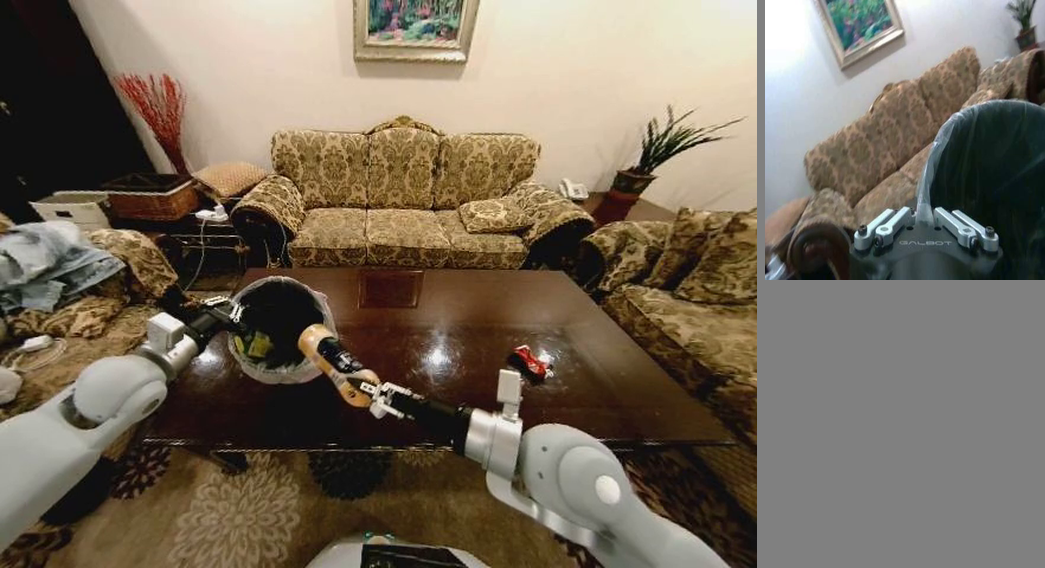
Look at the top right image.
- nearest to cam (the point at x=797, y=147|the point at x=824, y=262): the point at x=824, y=262
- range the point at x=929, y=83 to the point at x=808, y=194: 1.54 m
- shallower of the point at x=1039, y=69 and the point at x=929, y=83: the point at x=1039, y=69
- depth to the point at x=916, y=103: 2.00 m
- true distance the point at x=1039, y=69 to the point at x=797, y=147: 2.37 m
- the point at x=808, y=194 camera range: 1.99 m
